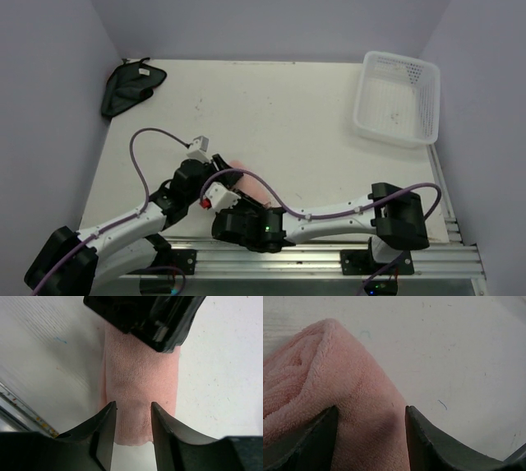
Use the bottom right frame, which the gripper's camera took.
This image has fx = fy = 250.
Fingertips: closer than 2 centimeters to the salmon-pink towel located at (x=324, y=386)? no
